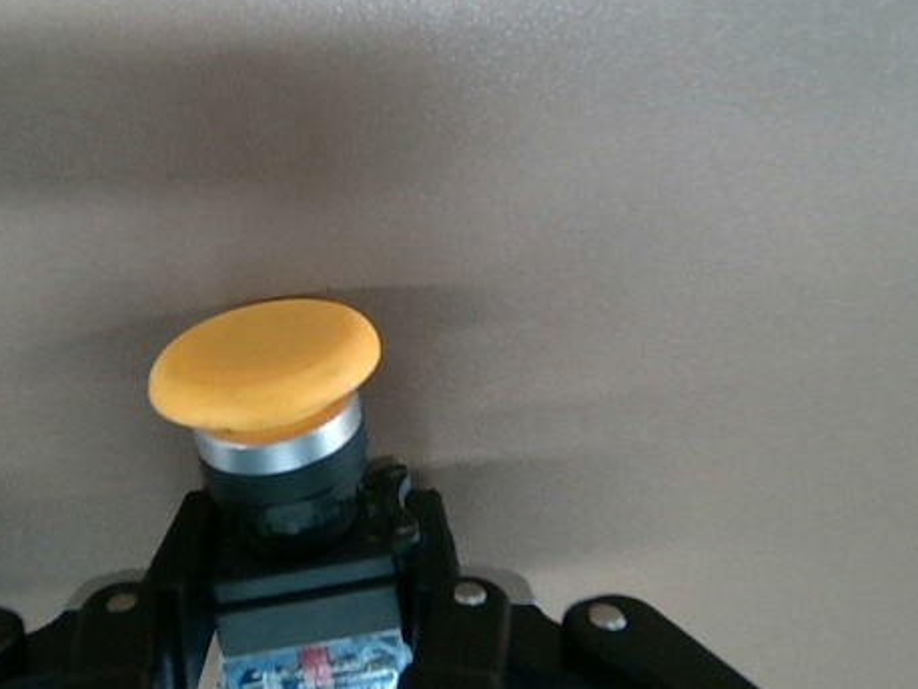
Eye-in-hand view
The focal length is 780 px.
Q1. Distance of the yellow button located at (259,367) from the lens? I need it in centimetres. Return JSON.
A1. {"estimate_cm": 13.5}

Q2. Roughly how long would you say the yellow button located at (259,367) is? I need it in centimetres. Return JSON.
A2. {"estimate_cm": 4.1}

